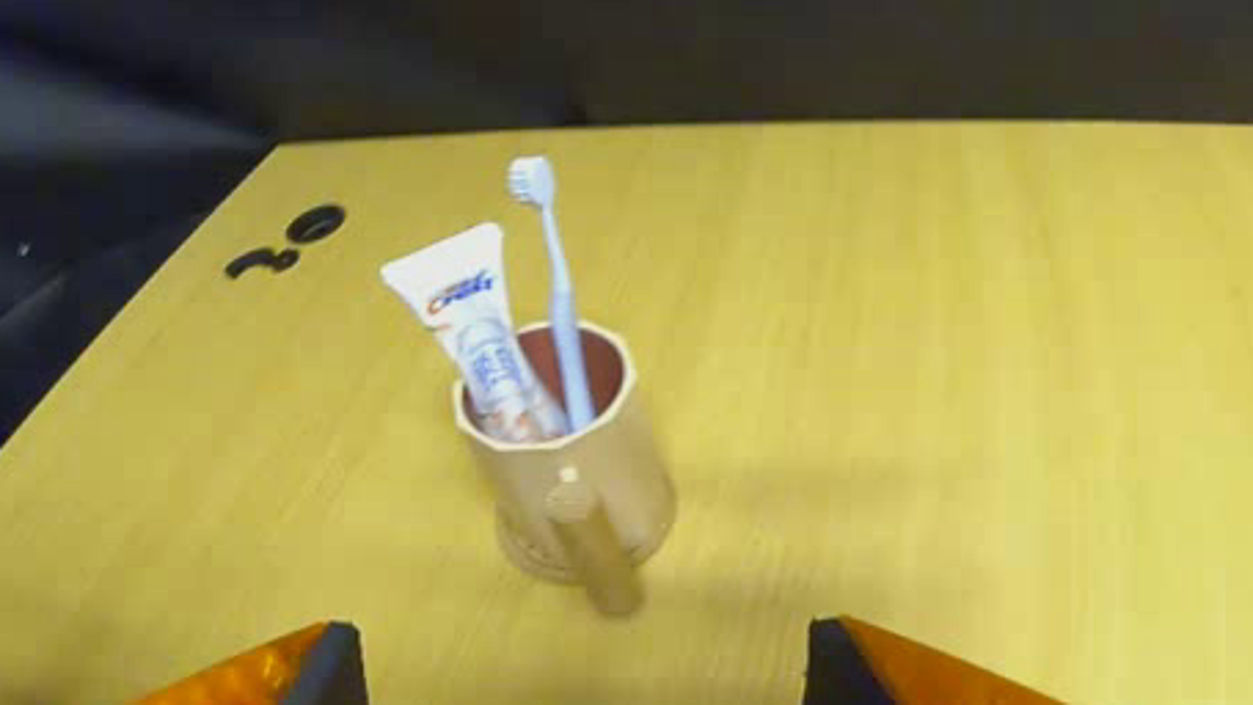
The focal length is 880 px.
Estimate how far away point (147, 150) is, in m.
0.809
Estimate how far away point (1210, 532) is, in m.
0.304
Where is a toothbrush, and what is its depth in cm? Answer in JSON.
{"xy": [571, 364], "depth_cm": 36.6}
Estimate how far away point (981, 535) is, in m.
0.350
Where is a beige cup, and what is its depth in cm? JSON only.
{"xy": [582, 494], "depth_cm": 31.9}
